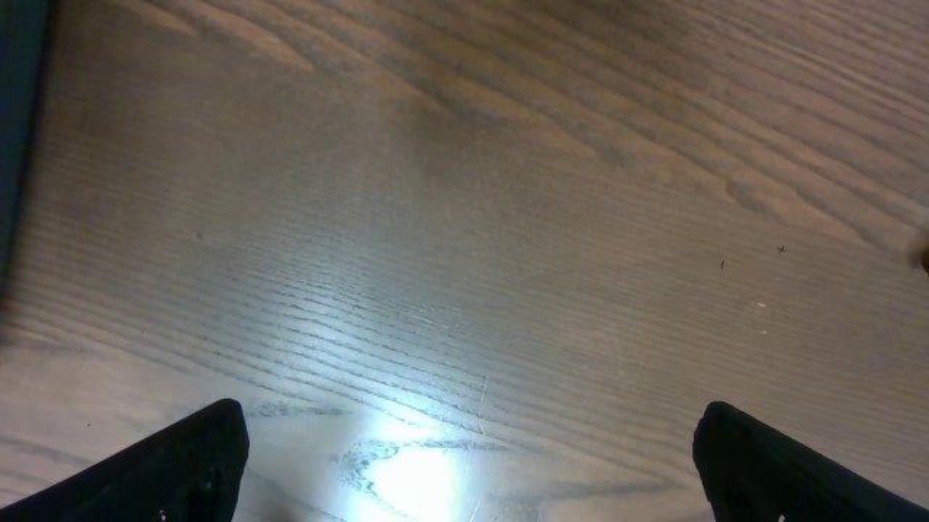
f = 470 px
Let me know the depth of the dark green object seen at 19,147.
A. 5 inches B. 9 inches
B.
